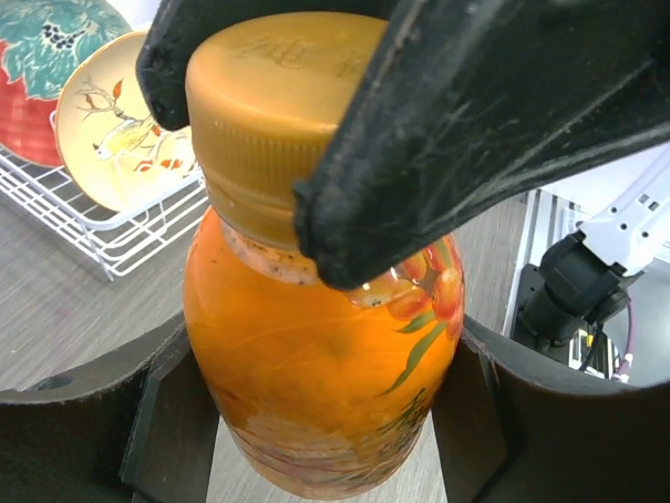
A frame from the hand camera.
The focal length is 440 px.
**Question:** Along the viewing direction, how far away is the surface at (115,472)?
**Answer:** Approximately 6.8 centimeters.

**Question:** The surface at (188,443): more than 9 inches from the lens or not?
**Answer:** No.

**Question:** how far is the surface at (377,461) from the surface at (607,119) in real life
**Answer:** Approximately 9.0 centimeters.

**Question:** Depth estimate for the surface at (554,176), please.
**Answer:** Approximately 6.1 centimeters.

